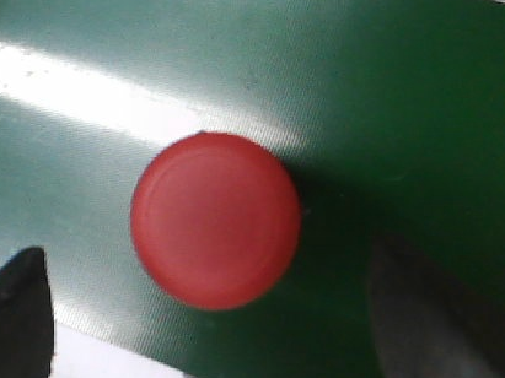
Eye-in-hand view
Operator: Moving forward 70 millimetres along where it's aimed, does the hand stay short of the red button located at (214, 205)?
Robot: no
Operator: If I want the fingers aimed exactly at the red button located at (214, 205), how do I shift them without going forward? Reply in plain English.
Robot: Go 1 millimetre left and 1 millimetre up.
